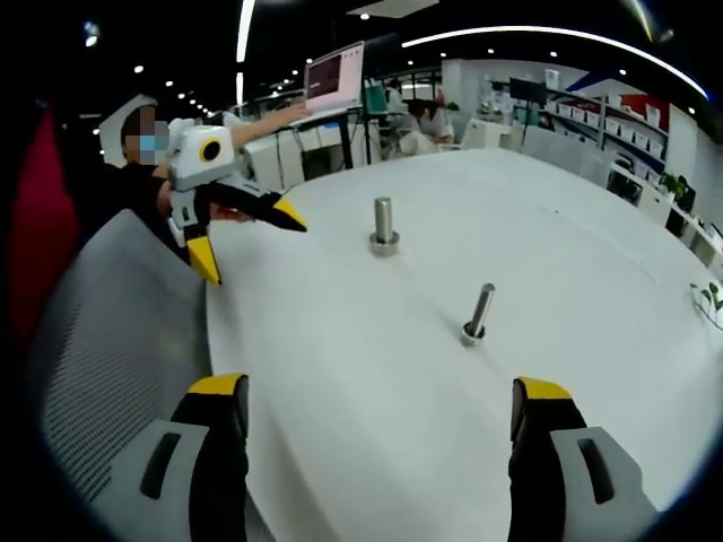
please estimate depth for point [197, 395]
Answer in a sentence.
From the viewpoint of this photo, point [197, 395] is 6.0 cm away.
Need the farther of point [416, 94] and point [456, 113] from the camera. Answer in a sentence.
Between point [416, 94] and point [456, 113], the object deeper in the scene is point [416, 94].
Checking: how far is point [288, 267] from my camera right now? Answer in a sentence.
Along the camera's viewing axis, point [288, 267] is 29.0 cm out.
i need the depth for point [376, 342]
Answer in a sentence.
In this image, the depth of point [376, 342] is roughly 19.6 cm.
